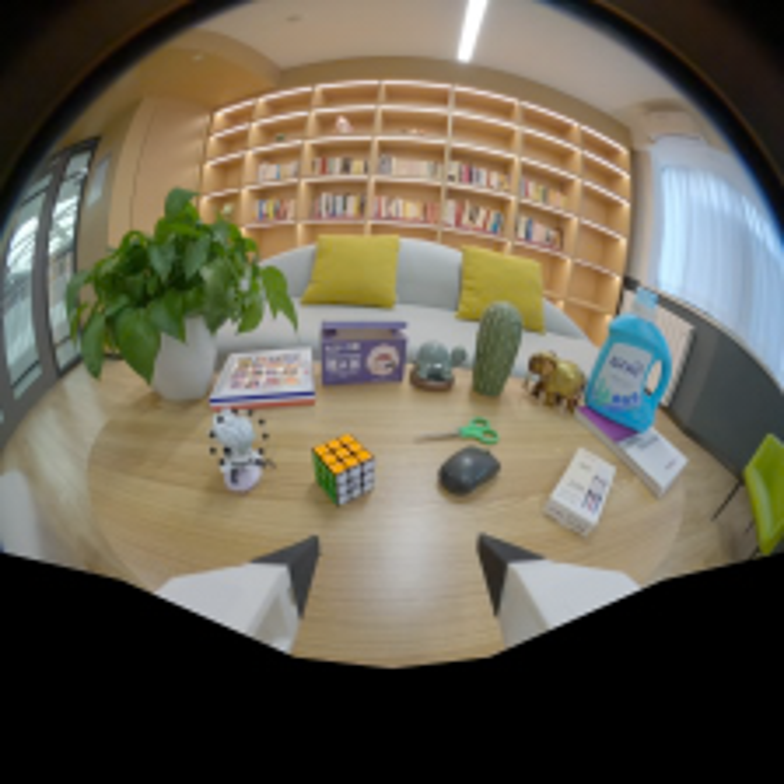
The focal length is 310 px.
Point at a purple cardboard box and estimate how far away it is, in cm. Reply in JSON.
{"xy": [351, 351], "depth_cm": 55.4}
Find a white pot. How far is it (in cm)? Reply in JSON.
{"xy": [183, 372], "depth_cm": 44.4}
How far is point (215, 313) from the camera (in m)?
0.377
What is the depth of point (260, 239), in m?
2.391
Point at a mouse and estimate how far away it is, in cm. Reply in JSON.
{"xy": [467, 470], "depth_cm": 36.2}
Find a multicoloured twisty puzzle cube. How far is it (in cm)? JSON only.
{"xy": [344, 467], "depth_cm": 32.2}
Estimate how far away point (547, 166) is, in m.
1.665
